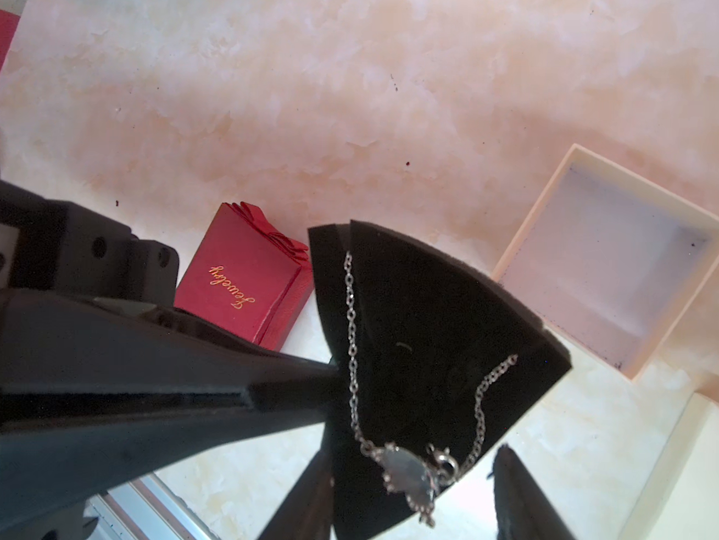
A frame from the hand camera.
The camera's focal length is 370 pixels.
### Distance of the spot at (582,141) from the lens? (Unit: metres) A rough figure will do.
Roughly 0.21 m

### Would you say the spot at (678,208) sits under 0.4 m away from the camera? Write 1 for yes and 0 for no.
1

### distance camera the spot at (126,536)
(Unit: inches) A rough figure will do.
Roughly 13 in

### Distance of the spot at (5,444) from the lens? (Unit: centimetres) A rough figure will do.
Roughly 8 cm

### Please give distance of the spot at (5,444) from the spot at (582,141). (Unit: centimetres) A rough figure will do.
Roughly 26 cm

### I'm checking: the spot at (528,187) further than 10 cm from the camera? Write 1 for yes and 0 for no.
1

